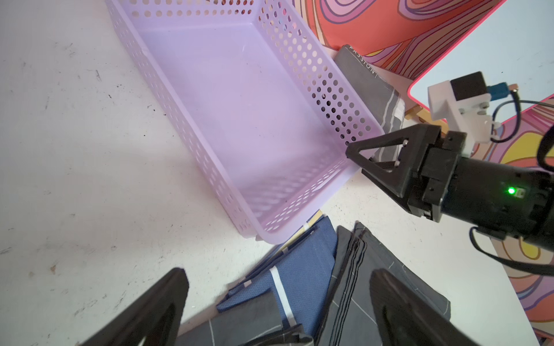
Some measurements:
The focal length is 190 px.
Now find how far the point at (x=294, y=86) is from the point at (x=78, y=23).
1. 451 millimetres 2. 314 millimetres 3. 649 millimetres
2
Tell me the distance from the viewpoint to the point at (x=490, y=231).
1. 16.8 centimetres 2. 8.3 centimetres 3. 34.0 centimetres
1
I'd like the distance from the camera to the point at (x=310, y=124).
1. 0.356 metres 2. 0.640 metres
1
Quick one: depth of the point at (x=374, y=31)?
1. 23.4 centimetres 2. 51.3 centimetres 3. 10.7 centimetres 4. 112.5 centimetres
2
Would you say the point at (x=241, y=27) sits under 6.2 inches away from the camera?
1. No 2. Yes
1
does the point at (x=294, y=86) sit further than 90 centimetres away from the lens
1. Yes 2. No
2
